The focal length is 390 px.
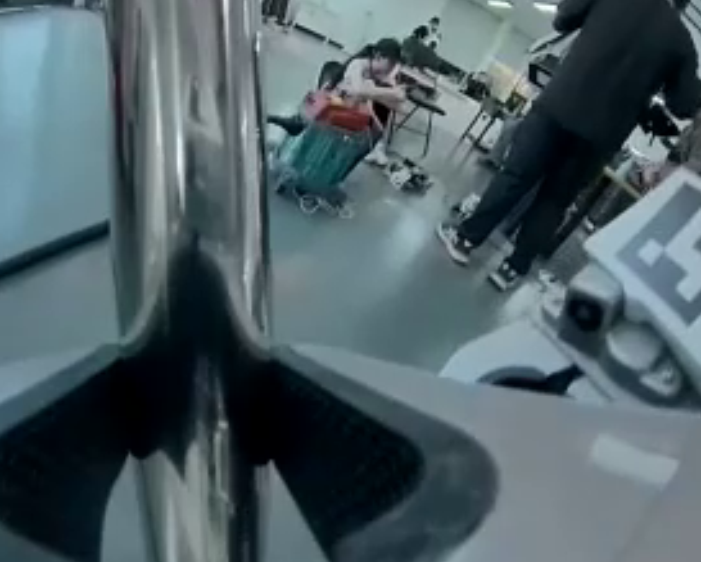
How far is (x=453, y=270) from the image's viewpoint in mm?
1981

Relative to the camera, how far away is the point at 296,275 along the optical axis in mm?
1321

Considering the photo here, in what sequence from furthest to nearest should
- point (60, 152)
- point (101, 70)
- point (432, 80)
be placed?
point (432, 80) > point (101, 70) > point (60, 152)

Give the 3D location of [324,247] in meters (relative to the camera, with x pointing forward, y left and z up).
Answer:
(1.525, 0.094, 0.124)

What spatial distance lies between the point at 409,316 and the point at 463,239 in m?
0.682

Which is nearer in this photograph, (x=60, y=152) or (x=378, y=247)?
(x=60, y=152)

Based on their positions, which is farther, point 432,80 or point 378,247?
point 432,80

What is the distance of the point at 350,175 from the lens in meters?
2.132

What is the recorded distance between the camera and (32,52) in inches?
48.73

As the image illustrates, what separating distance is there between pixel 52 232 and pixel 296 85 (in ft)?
9.058

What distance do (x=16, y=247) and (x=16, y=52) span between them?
1.338m

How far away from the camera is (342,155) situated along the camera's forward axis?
1.524 metres

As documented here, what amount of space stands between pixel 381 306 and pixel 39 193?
1.196 m

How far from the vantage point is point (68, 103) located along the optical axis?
46.38 inches

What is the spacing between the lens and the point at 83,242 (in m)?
0.890

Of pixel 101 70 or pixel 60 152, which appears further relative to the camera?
pixel 101 70

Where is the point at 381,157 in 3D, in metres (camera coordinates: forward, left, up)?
(2.452, -0.217, 0.750)

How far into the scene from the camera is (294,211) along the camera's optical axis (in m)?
1.570

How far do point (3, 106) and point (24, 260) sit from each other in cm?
78.7

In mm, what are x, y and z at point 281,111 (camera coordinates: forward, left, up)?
(2362, 403, 1083)

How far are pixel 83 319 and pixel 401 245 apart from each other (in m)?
1.406

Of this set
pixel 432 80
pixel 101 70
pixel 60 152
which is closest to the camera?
pixel 60 152

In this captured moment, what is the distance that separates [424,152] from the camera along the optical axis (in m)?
3.246
